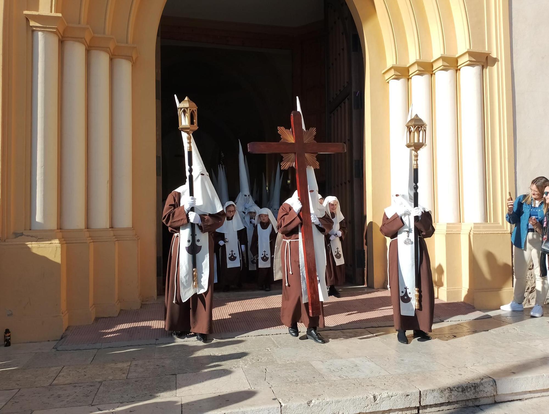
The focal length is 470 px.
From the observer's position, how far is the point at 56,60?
17.9ft

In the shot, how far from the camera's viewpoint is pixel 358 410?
3.32 m

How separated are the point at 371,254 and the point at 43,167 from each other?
479 centimetres

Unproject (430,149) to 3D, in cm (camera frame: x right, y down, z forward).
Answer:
(233, -86, 702)

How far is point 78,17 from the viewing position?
18.9 ft

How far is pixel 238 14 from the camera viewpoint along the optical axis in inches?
448

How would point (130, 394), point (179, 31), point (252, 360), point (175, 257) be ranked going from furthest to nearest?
point (179, 31), point (175, 257), point (252, 360), point (130, 394)

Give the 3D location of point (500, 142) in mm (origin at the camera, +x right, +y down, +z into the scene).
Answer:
(3213, -913, 6715)

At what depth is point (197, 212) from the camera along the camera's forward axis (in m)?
5.07

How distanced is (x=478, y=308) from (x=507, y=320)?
612 millimetres

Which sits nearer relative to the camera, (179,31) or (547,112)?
(547,112)

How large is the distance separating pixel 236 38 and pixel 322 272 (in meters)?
8.58

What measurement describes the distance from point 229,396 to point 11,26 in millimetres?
4640

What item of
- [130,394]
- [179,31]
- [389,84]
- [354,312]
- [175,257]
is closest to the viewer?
[130,394]

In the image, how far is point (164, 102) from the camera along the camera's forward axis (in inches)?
731

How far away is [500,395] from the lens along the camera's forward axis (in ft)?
12.0

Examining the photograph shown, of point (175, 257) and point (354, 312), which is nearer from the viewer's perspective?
point (175, 257)

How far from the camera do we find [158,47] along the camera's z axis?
305 inches

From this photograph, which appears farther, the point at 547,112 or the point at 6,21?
the point at 547,112

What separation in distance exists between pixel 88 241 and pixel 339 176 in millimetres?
4804

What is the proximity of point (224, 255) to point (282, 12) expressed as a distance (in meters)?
6.41

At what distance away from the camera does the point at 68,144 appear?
18.4 feet

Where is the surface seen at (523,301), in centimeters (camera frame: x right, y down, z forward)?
(331, 126, 628)
